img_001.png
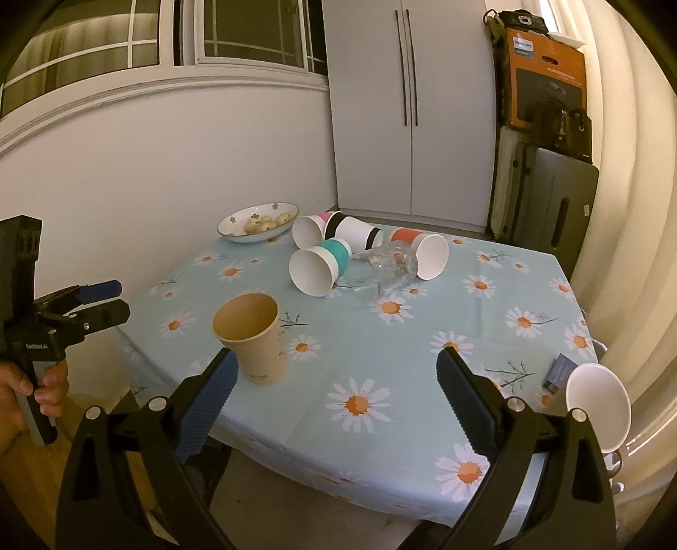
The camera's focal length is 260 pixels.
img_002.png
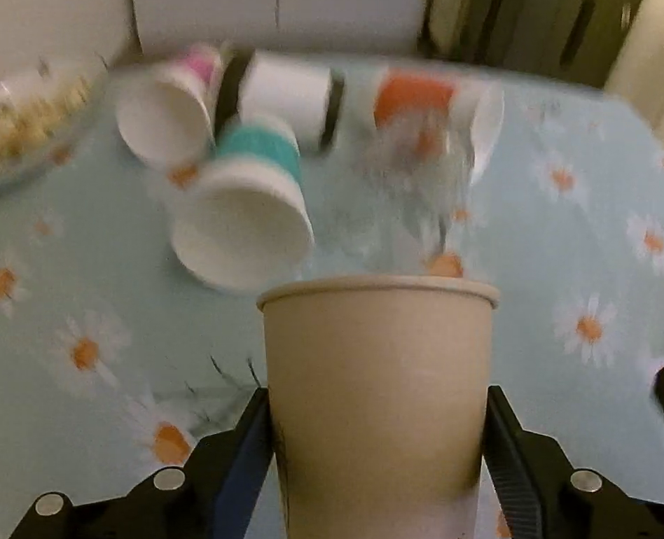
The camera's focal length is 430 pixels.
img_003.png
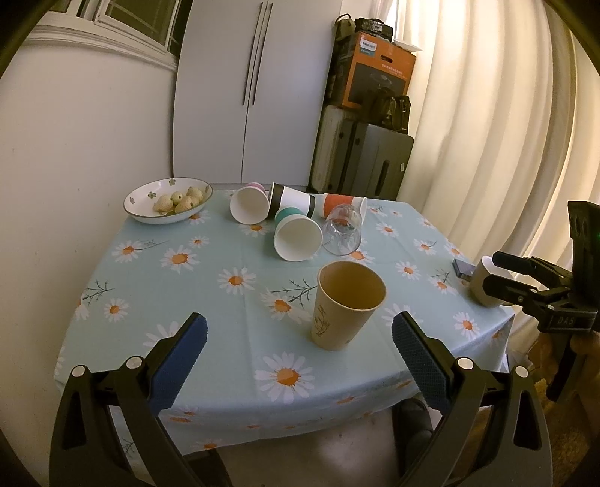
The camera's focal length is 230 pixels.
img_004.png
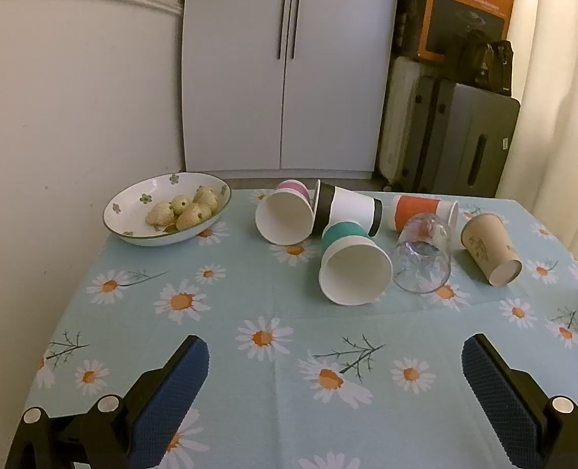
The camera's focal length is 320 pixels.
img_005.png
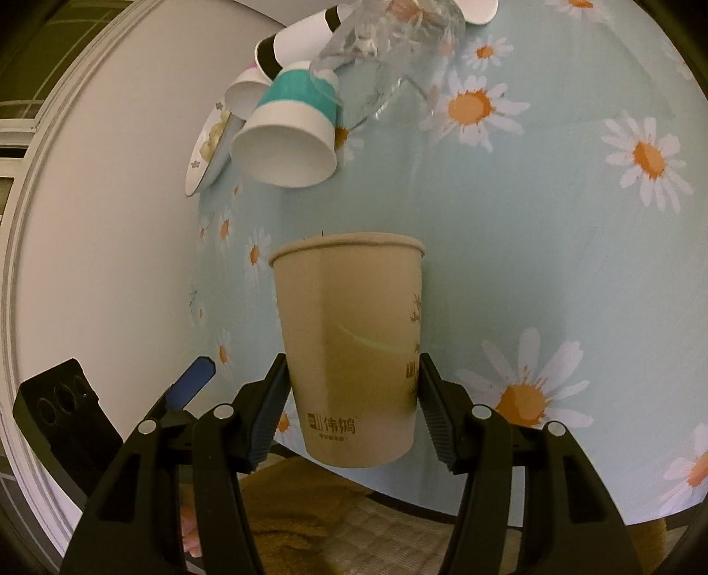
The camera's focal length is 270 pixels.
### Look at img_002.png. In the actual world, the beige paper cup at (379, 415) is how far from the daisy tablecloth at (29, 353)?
23.3 centimeters.

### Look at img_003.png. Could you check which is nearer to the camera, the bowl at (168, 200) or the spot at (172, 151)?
The bowl at (168, 200).

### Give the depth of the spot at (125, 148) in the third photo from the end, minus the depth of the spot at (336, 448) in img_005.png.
60.3 centimeters.

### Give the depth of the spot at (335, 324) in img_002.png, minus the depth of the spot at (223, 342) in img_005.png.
-20.7 centimeters.

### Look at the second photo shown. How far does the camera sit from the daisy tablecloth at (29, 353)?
21.3 centimeters.

